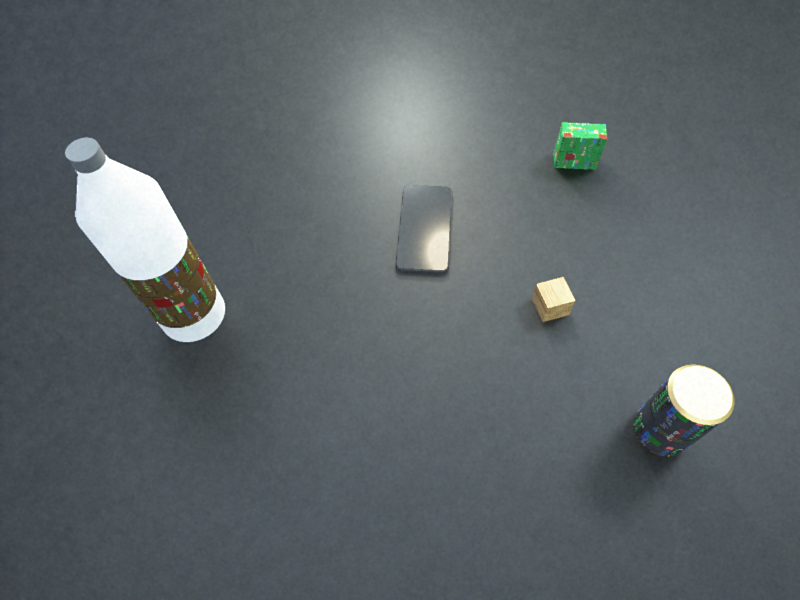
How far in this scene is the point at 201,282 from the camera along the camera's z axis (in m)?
0.730

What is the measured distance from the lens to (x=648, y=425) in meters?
0.673

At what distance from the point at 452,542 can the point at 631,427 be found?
0.841 ft

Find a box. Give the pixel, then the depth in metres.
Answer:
[580,145], 0.884 metres

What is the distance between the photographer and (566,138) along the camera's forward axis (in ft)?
2.871

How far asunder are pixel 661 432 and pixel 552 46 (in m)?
0.738

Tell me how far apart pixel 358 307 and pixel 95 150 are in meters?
0.378

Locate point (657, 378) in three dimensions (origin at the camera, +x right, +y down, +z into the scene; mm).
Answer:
(324, 99, 749)

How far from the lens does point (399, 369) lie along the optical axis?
765 mm

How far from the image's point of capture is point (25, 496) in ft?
2.287

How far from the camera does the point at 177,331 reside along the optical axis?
2.518ft

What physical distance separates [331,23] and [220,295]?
0.618m

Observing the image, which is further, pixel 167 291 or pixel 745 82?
pixel 745 82

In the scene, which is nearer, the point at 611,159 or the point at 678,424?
the point at 678,424

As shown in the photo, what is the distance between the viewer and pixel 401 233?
0.864 metres

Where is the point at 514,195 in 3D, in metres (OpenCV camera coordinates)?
(0.174, -0.159, 0.904)

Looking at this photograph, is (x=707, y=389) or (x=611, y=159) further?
(x=611, y=159)

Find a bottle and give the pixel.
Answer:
(144,243)

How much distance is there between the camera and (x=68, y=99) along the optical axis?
1041 mm
